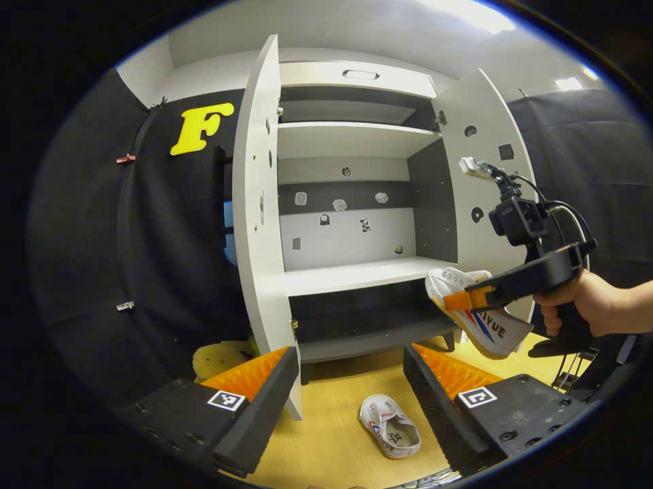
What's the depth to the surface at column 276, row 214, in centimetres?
43.1
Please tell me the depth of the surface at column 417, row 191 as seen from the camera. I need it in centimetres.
71.3
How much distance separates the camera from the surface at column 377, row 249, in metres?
0.769
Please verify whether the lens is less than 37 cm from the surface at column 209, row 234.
No.
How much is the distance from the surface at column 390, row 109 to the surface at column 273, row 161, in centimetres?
57.6
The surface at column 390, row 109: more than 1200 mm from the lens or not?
No.
